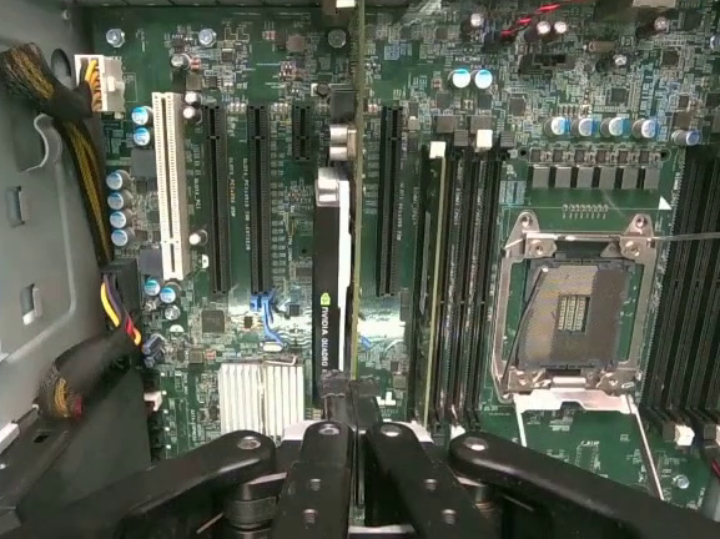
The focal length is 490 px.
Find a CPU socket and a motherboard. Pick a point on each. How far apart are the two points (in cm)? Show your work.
CPU socket: at (574, 290), depth ≈ 24.2 cm
Motherboard: at (413, 201), depth ≈ 23.6 cm
Gap across the image ≈ 9.2 cm
Depth gap = 24.2 - 23.6 = 0.6 cm
Total distance = √(gap across the image² + depth gap²) = √(9.2² + 0.6²) = 9.2 cm
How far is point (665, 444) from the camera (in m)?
0.264
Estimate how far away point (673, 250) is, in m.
0.238
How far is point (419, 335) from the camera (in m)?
0.250
